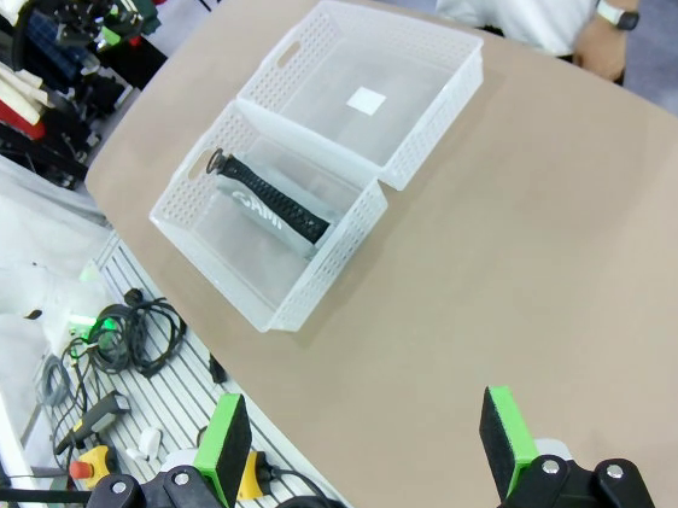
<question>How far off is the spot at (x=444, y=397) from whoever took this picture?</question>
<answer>430 millimetres</answer>
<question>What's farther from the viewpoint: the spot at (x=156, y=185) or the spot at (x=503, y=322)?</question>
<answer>The spot at (x=156, y=185)</answer>
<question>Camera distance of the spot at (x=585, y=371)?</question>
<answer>377 millimetres</answer>
